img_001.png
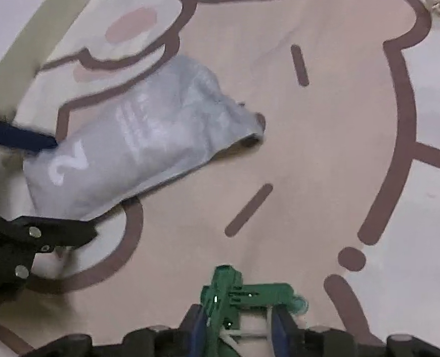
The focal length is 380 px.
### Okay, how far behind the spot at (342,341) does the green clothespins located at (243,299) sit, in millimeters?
Roughly 85 mm

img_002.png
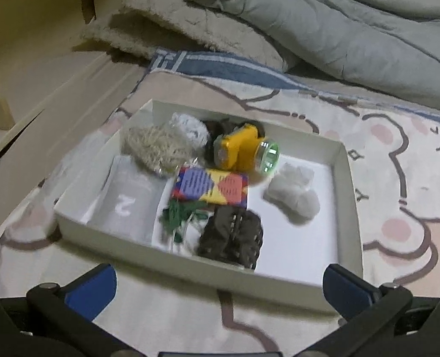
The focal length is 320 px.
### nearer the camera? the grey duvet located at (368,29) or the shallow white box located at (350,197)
The shallow white box

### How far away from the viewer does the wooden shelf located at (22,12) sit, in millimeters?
Roughly 647 mm

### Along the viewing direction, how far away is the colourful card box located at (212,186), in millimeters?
Roughly 387 mm

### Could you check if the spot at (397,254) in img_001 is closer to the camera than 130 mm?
No

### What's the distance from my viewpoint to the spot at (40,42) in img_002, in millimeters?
Roughly 760 mm

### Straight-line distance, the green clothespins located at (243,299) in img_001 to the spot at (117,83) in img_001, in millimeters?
Roughly 186 mm

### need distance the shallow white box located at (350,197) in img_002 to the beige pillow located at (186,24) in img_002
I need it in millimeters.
Roughly 506 mm

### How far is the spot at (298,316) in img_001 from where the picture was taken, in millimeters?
Roughly 175 mm

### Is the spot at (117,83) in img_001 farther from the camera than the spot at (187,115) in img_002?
No

